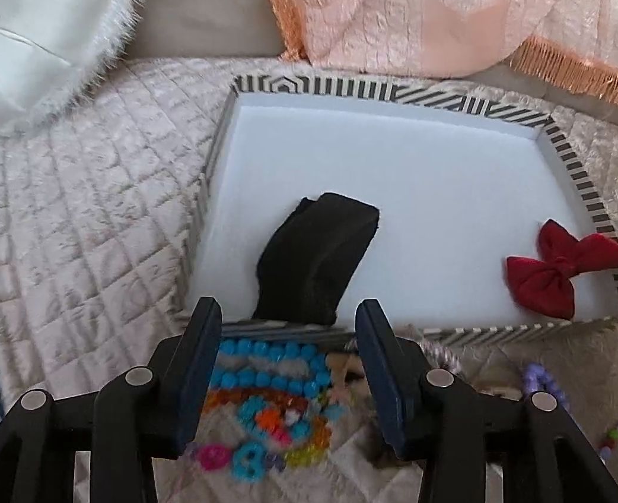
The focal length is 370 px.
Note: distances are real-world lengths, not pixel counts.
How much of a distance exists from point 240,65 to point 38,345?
1.235ft

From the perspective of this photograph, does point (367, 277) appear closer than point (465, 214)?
Yes

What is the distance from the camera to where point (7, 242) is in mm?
231

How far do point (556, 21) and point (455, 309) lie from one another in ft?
1.213

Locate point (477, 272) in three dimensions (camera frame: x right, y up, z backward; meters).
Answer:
(0.121, -0.017, -0.244)

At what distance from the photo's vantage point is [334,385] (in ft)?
0.629

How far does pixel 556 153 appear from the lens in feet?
0.995

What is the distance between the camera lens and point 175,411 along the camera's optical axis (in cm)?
7.0

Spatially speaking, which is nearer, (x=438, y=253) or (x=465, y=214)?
(x=438, y=253)

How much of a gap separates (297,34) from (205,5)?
0.129m

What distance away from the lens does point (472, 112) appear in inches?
12.57

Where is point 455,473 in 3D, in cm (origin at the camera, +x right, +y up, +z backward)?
(2.7, -4.0, -5.3)

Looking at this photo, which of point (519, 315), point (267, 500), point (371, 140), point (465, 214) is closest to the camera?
point (267, 500)

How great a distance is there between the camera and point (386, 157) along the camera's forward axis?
29.8 cm

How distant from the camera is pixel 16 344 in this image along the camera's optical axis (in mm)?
184

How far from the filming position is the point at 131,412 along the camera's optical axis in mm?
65

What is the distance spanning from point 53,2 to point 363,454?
0.448m

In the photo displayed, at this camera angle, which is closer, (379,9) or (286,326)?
(286,326)

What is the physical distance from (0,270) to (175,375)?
0.823ft

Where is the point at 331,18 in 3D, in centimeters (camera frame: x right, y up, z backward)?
(2.9, 25.3, -34.3)

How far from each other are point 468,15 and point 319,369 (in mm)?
387

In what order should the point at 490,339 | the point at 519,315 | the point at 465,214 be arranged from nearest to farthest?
the point at 490,339, the point at 519,315, the point at 465,214

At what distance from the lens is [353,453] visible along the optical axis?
17.9cm
